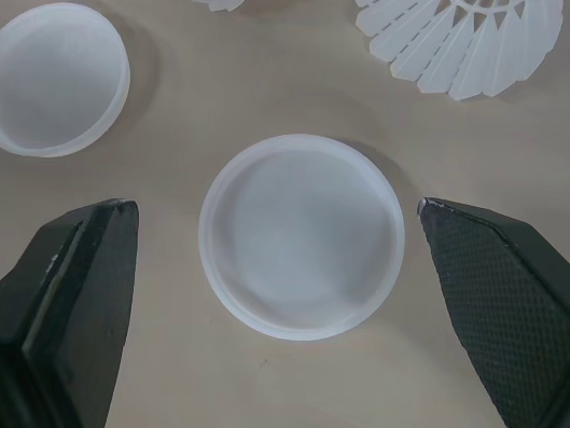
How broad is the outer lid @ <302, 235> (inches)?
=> 2.6 inches
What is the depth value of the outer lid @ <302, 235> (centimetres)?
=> 13.8 centimetres
